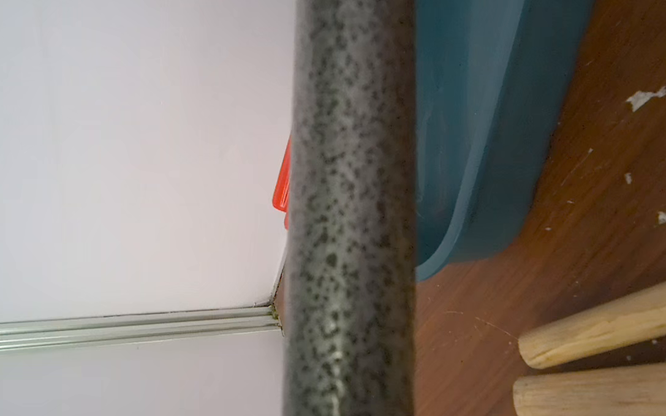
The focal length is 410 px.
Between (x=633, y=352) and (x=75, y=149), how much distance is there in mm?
520

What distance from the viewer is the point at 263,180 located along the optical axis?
22.72 inches

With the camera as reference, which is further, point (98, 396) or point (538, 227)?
point (98, 396)

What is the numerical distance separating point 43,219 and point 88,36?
219 mm

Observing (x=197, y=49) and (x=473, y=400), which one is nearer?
(x=473, y=400)

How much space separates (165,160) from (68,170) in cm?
10.2

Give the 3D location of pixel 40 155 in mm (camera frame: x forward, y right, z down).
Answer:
(456, -314, -51)

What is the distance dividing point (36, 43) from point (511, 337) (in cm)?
46.2

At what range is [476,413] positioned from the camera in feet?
0.874

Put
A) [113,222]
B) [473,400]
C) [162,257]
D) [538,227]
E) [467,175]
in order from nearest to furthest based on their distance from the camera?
1. [467,175]
2. [538,227]
3. [473,400]
4. [113,222]
5. [162,257]

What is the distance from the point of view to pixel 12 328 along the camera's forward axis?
559 mm

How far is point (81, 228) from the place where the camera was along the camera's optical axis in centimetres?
52.2

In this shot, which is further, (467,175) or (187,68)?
(187,68)

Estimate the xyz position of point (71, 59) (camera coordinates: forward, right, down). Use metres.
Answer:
(0.414, -0.251, -0.131)

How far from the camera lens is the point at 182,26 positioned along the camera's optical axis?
1.417 ft

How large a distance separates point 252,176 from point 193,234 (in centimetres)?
12.0

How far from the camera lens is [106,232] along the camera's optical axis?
0.538m

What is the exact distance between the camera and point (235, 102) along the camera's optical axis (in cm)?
49.7

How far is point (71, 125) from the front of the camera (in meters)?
0.448

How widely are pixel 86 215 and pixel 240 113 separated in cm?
22.5

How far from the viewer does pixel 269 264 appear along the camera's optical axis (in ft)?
2.232

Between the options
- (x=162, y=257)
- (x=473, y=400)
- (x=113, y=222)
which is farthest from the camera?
(x=162, y=257)

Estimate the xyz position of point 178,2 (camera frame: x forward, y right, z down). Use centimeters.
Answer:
(41.7, -14.7, -18.1)
